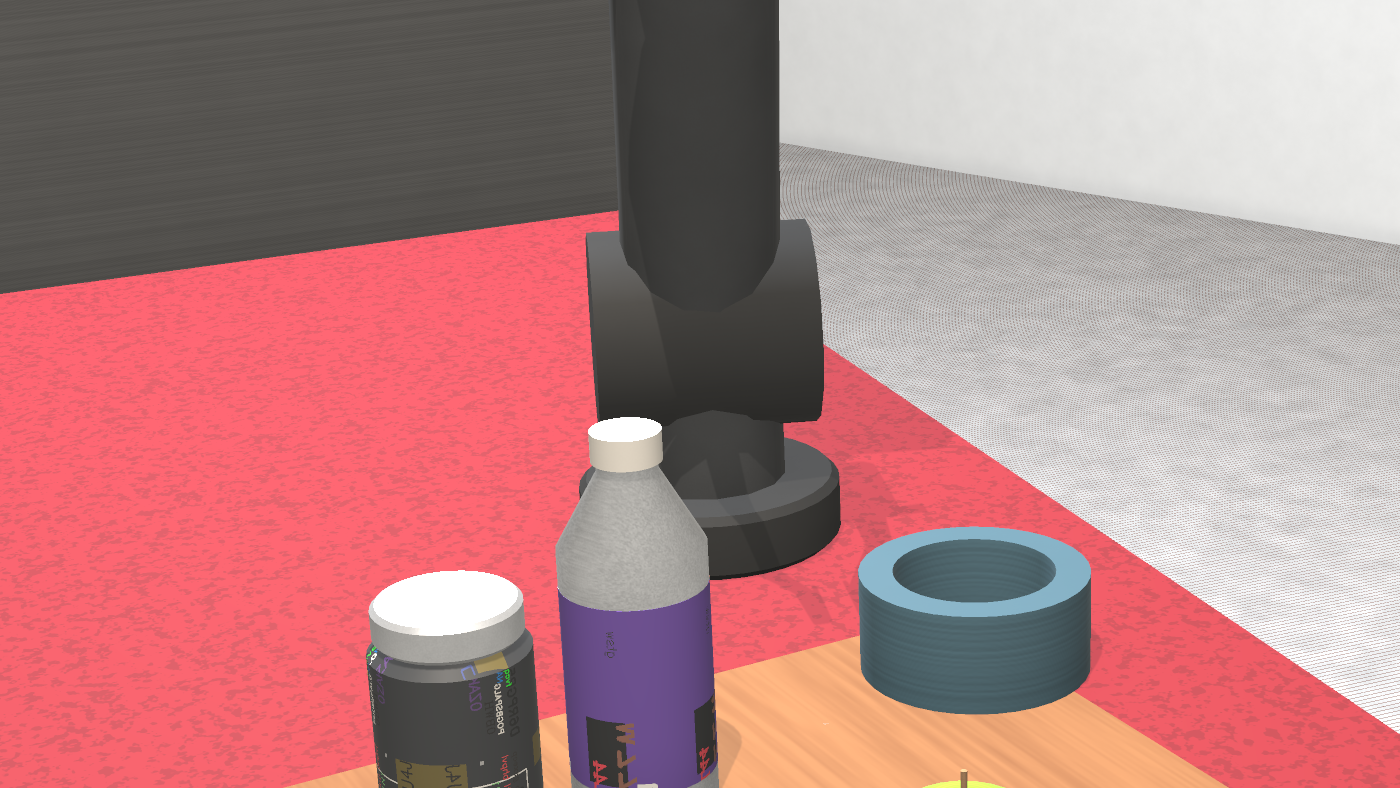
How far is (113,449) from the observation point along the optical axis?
1507 mm

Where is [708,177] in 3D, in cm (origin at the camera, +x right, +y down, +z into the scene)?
(0.4, -10.6, 120.0)

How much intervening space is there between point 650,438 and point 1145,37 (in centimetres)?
403.0

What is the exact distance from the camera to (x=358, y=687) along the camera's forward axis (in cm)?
116.7

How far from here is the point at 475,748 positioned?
91.5 cm

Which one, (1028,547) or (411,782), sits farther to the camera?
(1028,547)

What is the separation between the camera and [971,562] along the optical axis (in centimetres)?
118.4

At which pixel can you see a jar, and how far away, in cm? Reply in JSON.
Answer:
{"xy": [453, 684], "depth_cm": 90.5}

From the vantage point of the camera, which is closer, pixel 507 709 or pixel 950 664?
pixel 507 709

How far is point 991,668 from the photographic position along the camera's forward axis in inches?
43.38

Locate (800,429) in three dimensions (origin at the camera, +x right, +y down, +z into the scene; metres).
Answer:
(0.061, 0.021, 1.486)

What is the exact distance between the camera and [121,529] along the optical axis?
1378 mm

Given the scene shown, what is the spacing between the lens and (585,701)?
1.01 m

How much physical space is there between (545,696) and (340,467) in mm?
354

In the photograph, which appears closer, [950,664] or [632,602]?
[632,602]

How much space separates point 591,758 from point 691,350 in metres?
0.29

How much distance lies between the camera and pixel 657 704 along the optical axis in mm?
1006

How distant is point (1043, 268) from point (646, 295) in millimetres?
3364
